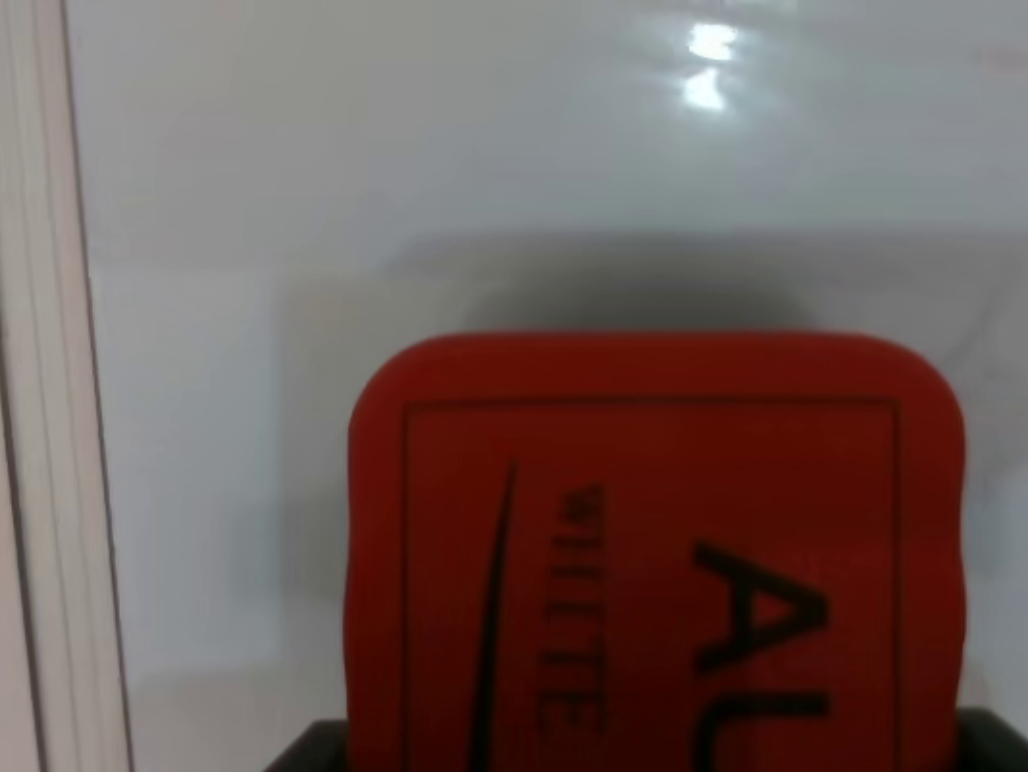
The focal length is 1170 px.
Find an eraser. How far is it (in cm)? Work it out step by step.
Position in the image: (651, 618)
Opposite edges: (345, 628), (963, 628)
Size in the image = 963 - 345 = 618 px
Physical size ≈ 5.2 cm
Distance = focal length · physical size / size in the image = 1170 · 5.2 / 618 = 9.8 cm
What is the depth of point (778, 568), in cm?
9.9
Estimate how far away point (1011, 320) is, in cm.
13.3
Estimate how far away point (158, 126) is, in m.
0.124
